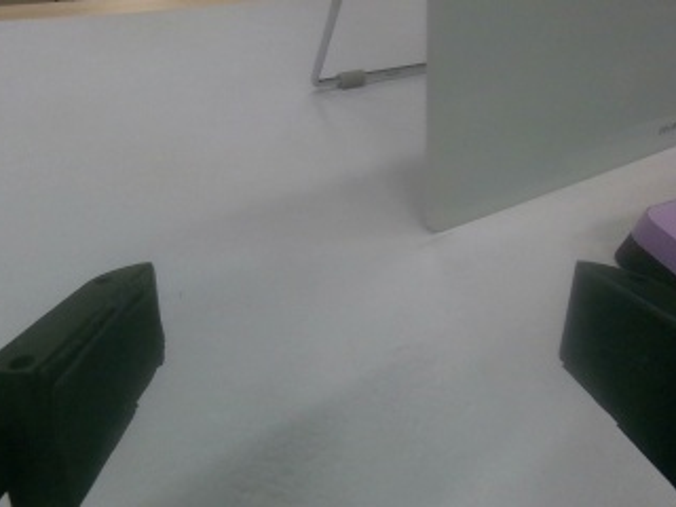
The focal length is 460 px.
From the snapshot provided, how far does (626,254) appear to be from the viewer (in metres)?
0.209

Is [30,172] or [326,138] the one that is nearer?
[30,172]

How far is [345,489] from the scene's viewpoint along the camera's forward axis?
0.137m

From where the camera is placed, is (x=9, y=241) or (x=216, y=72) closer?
(x=9, y=241)

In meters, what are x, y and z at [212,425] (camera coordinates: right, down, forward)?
(-0.040, 0.055, 0.145)

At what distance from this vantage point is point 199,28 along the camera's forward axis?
0.380 metres

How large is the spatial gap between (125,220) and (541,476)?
0.192 m

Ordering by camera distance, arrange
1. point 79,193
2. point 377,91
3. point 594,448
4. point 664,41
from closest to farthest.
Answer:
1. point 594,448
2. point 79,193
3. point 664,41
4. point 377,91

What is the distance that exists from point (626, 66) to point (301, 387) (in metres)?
0.237

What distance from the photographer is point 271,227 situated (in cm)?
21.3

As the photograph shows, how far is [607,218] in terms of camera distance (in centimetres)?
24.5

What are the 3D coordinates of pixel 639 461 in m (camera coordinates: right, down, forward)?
(0.099, 0.068, 0.154)

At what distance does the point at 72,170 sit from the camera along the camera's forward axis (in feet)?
0.757

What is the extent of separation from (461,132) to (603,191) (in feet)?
0.367

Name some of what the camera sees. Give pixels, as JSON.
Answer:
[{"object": "wire stand", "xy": [366, 74]}]

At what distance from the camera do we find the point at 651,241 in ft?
0.653

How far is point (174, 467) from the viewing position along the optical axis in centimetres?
13.5

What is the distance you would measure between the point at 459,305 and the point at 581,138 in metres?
0.129
